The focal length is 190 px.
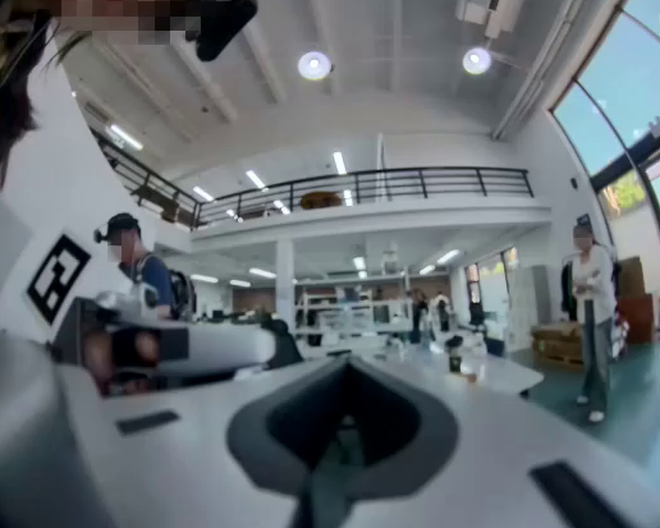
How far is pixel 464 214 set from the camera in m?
2.84

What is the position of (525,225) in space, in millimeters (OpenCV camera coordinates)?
(4231, -856, 2974)

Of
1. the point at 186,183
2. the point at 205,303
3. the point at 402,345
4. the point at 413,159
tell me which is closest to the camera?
the point at 402,345

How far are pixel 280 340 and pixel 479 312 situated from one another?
6.81 metres

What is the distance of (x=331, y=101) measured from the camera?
4124mm

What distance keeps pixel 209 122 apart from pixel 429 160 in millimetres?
6234

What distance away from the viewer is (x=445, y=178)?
3.29 metres

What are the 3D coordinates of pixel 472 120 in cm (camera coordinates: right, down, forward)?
(339.2, -353.4, 330.3)

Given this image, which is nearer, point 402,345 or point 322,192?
point 402,345

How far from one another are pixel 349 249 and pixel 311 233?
201.5 centimetres

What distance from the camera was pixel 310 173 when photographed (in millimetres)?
6512

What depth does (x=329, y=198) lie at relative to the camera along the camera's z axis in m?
3.80

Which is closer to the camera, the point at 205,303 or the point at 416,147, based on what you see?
the point at 416,147

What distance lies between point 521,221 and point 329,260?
507.0 cm

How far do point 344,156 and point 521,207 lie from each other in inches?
200.79

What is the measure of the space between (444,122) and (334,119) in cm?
267.1

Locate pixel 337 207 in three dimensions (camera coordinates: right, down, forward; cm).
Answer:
(11.4, -97.0, 323.8)

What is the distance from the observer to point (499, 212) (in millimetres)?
2690

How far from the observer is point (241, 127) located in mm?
4602

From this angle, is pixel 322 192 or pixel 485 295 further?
pixel 485 295

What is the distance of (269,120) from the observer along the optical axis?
4.44 meters

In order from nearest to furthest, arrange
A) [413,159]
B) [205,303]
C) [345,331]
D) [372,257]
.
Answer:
1. [345,331]
2. [413,159]
3. [372,257]
4. [205,303]

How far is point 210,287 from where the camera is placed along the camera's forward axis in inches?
331.99
